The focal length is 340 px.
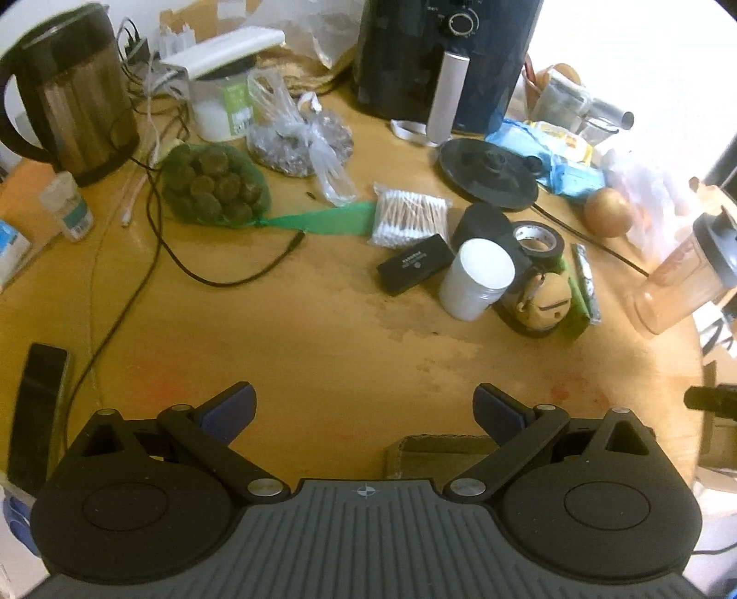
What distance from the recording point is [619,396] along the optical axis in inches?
11.08

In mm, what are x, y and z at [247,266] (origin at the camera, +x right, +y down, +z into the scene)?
(-108, -40, 297)

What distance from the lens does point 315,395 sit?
0.824 ft

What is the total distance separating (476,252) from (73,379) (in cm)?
37.0

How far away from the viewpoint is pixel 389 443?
240 millimetres

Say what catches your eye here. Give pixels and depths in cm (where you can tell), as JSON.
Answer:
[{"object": "black tape roll", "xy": [539, 240], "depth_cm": 34.6}, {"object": "cardboard box", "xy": [438, 453]}, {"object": "phone", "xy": [39, 409]}, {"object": "round wooden table", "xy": [322, 322], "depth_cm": 28.0}, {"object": "flat black box", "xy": [414, 270], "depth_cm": 28.8}, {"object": "onion", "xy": [607, 212], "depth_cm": 35.3}]

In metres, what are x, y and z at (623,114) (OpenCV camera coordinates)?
(0.348, -0.266, 0.315)

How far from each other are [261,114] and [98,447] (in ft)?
1.327

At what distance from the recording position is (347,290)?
29.8 centimetres

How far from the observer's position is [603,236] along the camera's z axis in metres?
0.378

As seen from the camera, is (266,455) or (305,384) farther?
(305,384)

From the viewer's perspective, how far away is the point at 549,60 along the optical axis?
421 mm

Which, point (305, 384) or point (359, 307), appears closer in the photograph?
point (305, 384)

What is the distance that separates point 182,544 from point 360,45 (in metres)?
0.521

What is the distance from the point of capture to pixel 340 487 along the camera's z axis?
0.062 meters

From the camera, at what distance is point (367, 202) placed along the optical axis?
1.143 ft

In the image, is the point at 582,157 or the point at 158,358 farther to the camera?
the point at 582,157

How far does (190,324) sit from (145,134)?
34.7 centimetres
